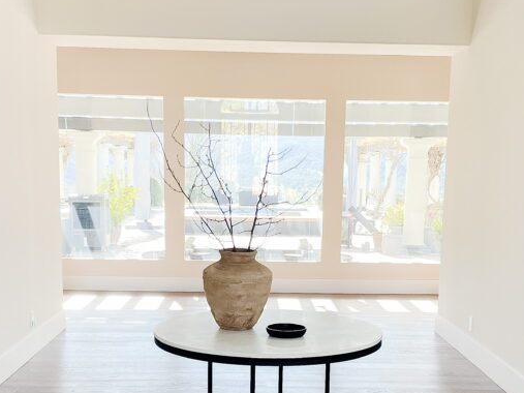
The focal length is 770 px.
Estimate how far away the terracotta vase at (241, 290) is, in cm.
321.9
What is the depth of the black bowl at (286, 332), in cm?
314.6
